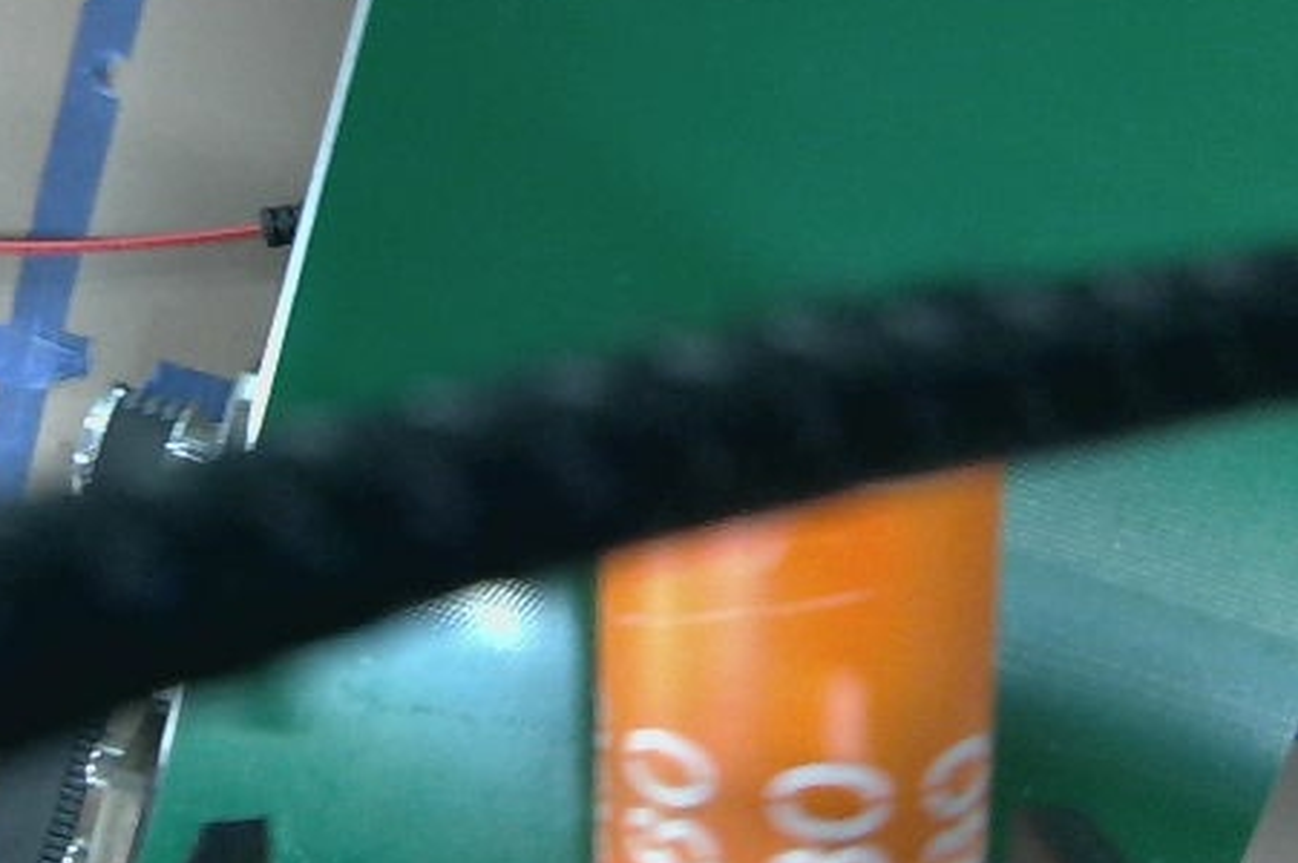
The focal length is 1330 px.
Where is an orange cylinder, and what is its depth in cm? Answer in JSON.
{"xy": [798, 657], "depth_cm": 12.4}
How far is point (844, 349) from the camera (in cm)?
17.0
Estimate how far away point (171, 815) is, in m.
0.18
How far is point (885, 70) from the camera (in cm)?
17.0
